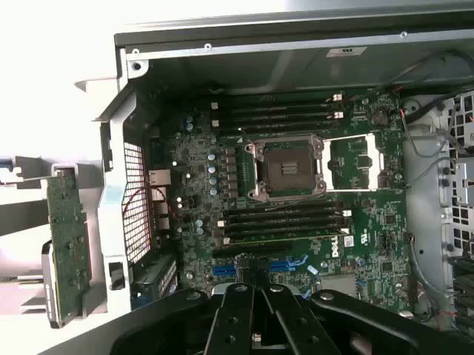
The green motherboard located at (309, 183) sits 35.2 centimeters from the camera.
